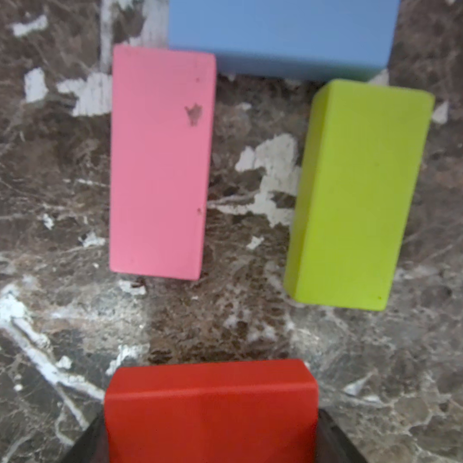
In a photo editor, should I drag the wooden block at pixel <319, 40> right or left to bring it horizontally closer to the red block at pixel <212, 422>?
a. right
b. left
b
In a NumPy image array indexed as img[row, col] with row 0 at the top, is the row index of the red block at pixel <212, 422> smaller than that of the pink block at pixel <163, 81>?
a. yes
b. no
b
If you rotated the image a full 360 degrees, which side of the pink block at pixel <163, 81> would the green block at pixel <368, 121> be on, right or left?
a. right
b. left
a
In a mirrored copy of this image, which would be further left, the wooden block at pixel <319, 40> or the red block at pixel <212, 422>?
a. the red block
b. the wooden block
b
If you index the photo as a matrix with rows counted from the top, does the pink block at pixel <163, 81> sit in an earlier row than the red block at pixel <212, 422>?
a. no
b. yes
b
